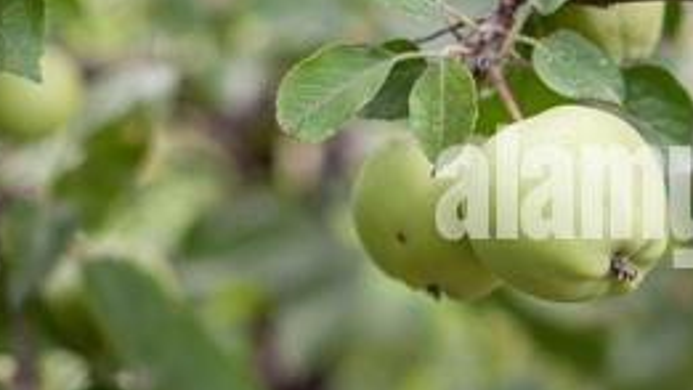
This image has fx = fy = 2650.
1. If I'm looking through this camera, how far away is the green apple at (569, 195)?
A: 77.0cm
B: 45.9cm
A
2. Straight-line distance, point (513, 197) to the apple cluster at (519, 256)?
1.8cm
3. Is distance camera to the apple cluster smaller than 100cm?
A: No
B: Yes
B
